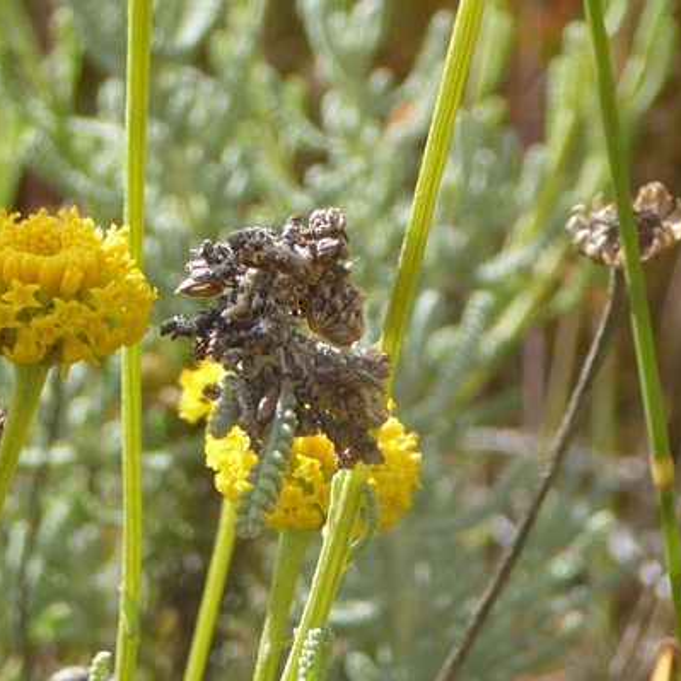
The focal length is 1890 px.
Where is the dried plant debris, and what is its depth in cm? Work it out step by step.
Pixel: (275, 338)
Edges: (234, 232), (354, 465)
Size in pixels = sqrt((354 - 234)^2 + (465 - 232)^2) = 262 px
Real size: about 1.5 cm
Distance from the camera = focal length * real size / size in pixels = 1890 * 1.5 / 262 = 10.8 cm
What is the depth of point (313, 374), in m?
0.107
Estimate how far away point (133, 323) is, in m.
0.110
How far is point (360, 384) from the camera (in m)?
0.107
